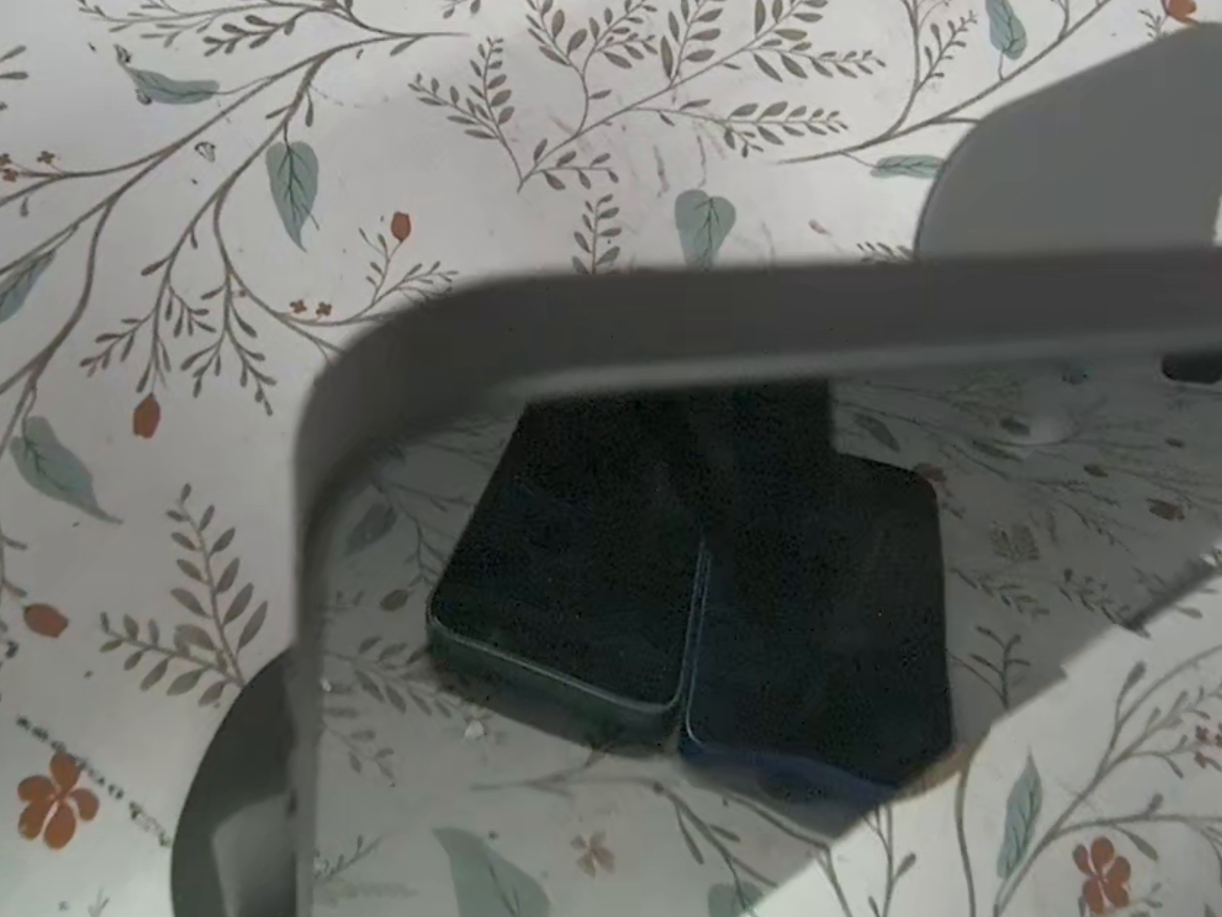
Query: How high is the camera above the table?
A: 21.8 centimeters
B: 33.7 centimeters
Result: A
